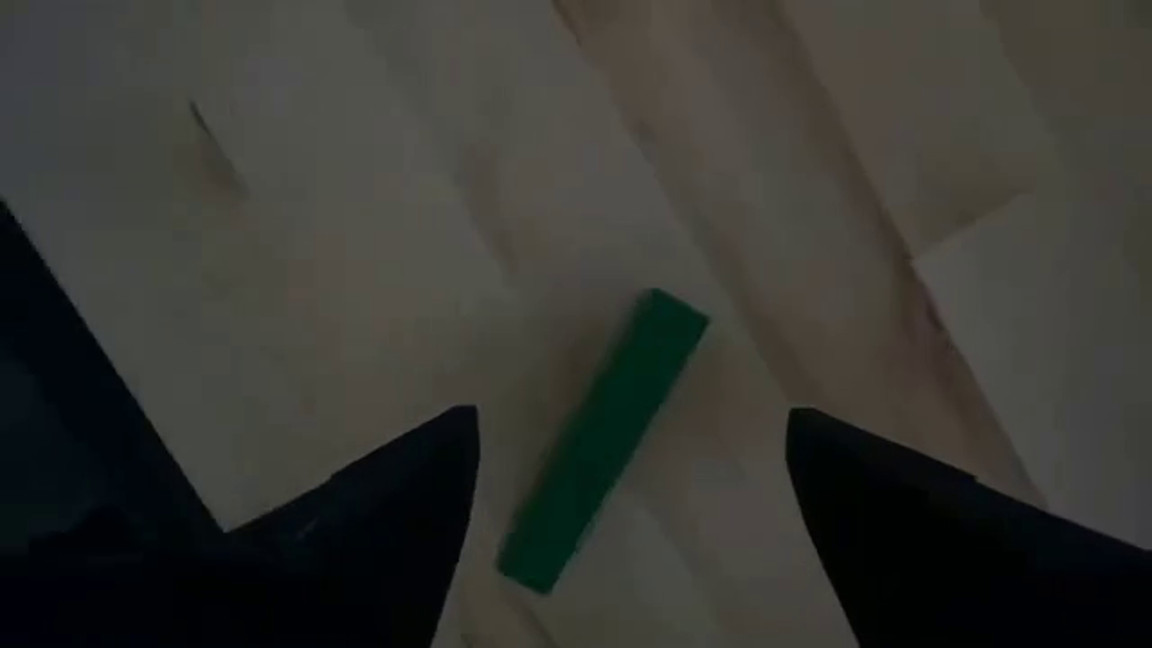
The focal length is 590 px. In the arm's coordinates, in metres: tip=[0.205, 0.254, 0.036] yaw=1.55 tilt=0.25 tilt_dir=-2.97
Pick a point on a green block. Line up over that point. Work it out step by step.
Green block: at (638, 377)
Spot straight below the gripper: (631, 391)
Offset right in the picture ≈ 0.001 m
Offset up in the picture ≈ 0.003 m
Picture right, in the arm's axes = (cos(yaw), sin(yaw)) = (cos(1.55), sin(1.55)) = (0.021, 1.000)
Picture up, in the arm's axes = (-sin(yaw), cos(yaw)) = (-1.000, 0.021)
Move = offset right · picture right + offset up · picture up = 0.001 · (0.021, 1.000) + 0.003 · (-1.000, 0.021) = (-0.003, 0.001) m
Target = tip + move = (0.205, 0.254) + (-0.003, 0.001) = (0.202, 0.255) m
Length of the move = √((-0.003)² + 0.001²) = 0.003 m
Lined up before moving (within 0.02 m)? 0.003 < 0.02, so yes
